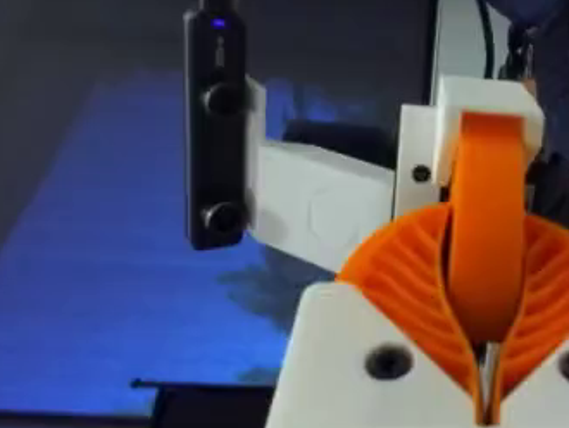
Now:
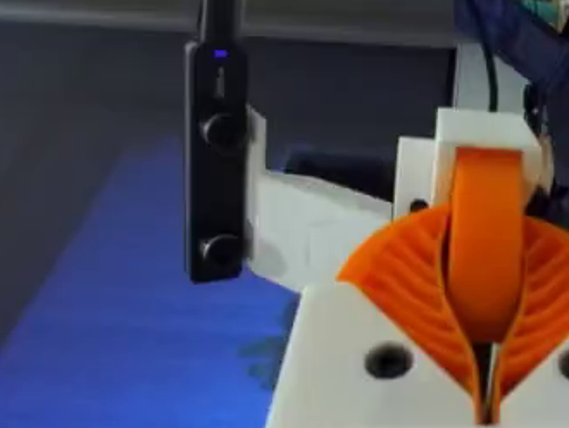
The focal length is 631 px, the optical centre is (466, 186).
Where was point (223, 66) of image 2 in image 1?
[222, 36]
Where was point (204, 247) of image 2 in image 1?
[206, 215]
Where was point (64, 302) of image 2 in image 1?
[45, 241]
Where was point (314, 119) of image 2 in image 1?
[293, 56]
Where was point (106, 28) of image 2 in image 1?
out of view
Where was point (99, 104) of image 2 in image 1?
[69, 37]
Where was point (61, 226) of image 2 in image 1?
[37, 164]
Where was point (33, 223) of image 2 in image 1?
[8, 161]
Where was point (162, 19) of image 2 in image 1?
out of view
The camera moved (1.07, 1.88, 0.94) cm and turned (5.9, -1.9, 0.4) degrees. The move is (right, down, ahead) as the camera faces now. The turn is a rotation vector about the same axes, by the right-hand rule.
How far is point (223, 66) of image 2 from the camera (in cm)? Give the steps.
Same point in image 1: (222, 36)
Lens distortion: small
Without the rotation = (222, 36) rotated by (-5.9, 1.9, -0.4) degrees = (249, 106)
Disparity in y = 106 - 66 = 40 px
Pixels from centre = 106 - 186 = -80 px
Depth = (focal length · move down - pixels from centre · move ahead) / disparity = (631 · 1.88 - (-80) · 0.94) / 40 = (1186.28 - (-75.2)) / 40 = 1261.48 / 40 = 31.5 cm
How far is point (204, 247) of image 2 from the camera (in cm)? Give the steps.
Same point in image 1: (206, 215)
Lens distortion: small
Without the rotation = (206, 215) rotated by (-5.9, 1.9, -0.4) degrees = (228, 282)
Disparity in y = 282 - 247 = 35 px
Pixels from centre = 282 - 186 = 96 px
Depth = (focal length · move down - pixels from centre · move ahead) / disparity = (631 · 1.88 - 96 · 0.94) / 35 = (1186.28 - 90.24) / 35 = 1096.04 / 35 = 31.3 cm
